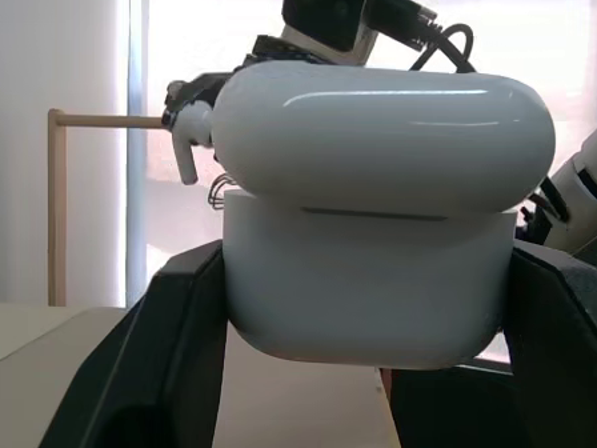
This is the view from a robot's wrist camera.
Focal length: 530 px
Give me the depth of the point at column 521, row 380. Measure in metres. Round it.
0.09 metres.

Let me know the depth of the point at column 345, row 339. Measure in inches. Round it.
3 inches.

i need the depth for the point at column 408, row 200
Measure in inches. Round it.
3 inches.

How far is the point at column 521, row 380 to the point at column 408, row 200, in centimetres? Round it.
4 centimetres.

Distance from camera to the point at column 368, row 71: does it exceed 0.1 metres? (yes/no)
No.

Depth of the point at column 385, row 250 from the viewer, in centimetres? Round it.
9 centimetres.

